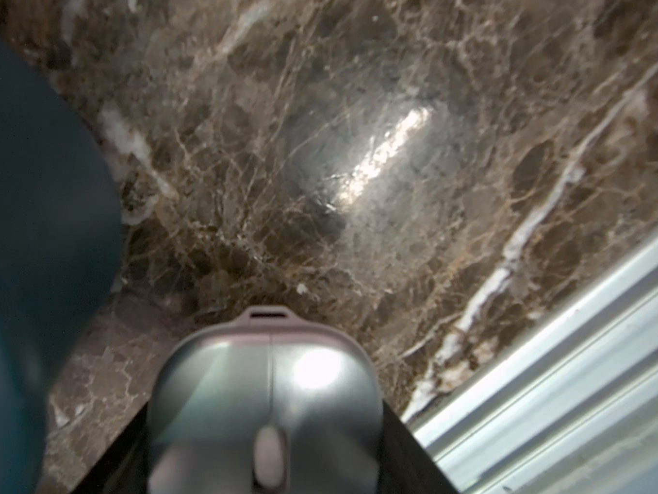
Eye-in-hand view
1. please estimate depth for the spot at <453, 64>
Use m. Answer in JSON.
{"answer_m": 0.092}
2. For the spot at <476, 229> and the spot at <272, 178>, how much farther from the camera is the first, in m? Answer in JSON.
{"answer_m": 0.021}
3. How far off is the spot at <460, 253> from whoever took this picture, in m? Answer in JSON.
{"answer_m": 0.114}
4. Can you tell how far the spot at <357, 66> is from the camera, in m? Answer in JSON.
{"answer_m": 0.086}
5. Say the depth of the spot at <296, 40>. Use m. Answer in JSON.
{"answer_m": 0.080}
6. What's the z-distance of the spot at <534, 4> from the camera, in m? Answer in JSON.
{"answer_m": 0.091}
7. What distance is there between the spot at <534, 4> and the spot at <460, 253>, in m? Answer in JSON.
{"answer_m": 0.064}
